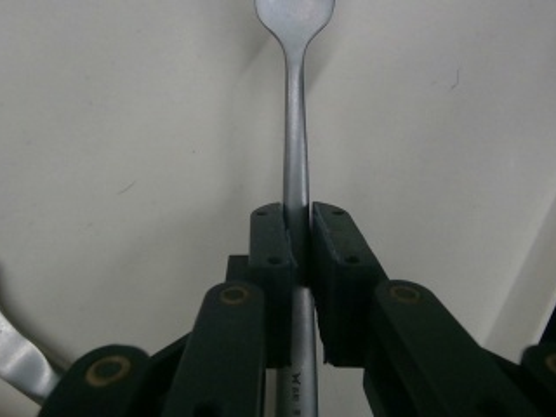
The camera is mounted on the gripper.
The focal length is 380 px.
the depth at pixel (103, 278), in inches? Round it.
4
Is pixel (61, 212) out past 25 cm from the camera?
No
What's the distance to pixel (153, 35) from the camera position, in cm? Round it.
12
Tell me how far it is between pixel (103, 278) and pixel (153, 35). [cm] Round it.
8
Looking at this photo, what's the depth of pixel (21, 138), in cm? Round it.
11
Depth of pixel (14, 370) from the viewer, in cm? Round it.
10
